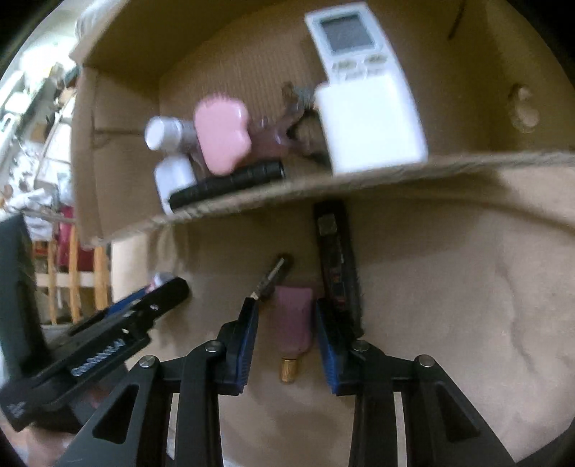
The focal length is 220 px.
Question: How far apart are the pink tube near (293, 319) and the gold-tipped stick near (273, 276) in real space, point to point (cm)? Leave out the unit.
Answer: 3.0

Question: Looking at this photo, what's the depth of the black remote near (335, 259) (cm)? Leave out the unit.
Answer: 11.9

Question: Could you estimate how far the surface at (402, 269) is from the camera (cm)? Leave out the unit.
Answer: 10.8

